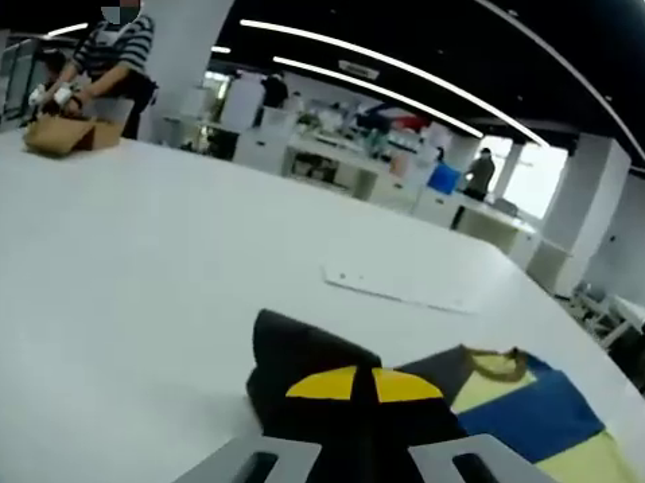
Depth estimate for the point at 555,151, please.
Roughly 3811mm.
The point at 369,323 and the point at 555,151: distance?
Roughly 5724mm.
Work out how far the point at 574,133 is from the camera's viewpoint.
Roughly 3176mm.
